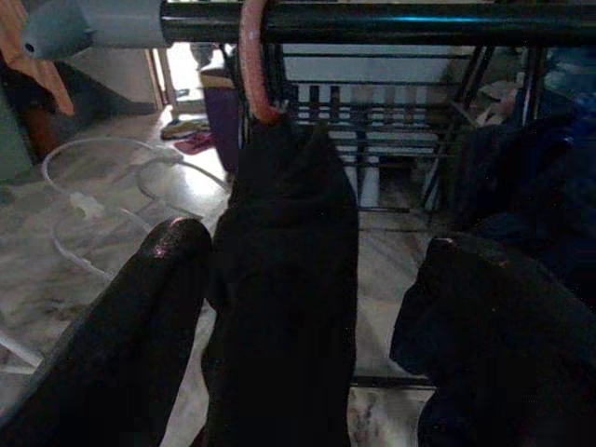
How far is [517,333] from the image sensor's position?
6.8cm

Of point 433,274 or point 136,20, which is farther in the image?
point 136,20

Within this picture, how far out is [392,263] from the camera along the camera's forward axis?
3.633 ft

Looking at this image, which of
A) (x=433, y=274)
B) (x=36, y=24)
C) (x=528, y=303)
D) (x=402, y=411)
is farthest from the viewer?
(x=402, y=411)

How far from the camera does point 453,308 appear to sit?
0.300 feet

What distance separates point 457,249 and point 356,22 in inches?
5.44

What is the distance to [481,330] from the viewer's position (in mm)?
79

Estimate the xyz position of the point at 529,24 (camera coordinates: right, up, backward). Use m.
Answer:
(0.109, 0.094, -0.178)

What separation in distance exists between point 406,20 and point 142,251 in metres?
0.167

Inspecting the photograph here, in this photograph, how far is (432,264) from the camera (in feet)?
0.336

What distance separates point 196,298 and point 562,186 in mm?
211

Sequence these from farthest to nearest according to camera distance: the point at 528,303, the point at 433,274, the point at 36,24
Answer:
the point at 36,24 > the point at 433,274 > the point at 528,303

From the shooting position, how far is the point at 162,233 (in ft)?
0.277

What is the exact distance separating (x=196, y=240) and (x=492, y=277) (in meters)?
0.065

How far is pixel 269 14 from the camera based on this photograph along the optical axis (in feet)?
0.591

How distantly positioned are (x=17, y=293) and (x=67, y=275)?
11.9cm

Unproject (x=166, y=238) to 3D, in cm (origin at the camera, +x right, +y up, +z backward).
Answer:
(-2.9, -0.4, -8.2)

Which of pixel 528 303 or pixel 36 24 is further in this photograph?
pixel 36 24

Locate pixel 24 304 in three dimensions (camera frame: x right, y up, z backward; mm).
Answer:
(-696, -206, -949)

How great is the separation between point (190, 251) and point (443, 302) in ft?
0.209

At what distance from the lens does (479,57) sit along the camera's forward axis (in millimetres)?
888

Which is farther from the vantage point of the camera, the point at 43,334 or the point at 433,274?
the point at 43,334

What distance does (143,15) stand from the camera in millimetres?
179
